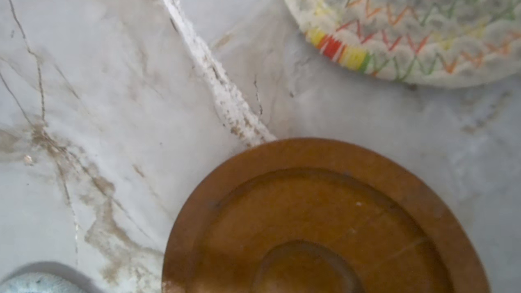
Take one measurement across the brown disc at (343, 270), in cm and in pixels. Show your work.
True size ~ 10.6 cm
Opposite edges: (163, 270), (483, 270)
Size in pixels = 483 - 163 = 320 px
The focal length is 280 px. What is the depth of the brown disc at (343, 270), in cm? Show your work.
Depth = focal length * true size / size in pixels = 280 * 10.6 / 320 = 9.3 cm
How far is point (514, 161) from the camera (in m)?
0.089
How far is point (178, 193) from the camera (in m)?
0.121
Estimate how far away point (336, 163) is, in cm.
9.2
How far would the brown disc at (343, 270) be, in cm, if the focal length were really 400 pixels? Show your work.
Depth = focal length * true size / size in pixels = 400 * 10.6 / 320 = 13.2 cm
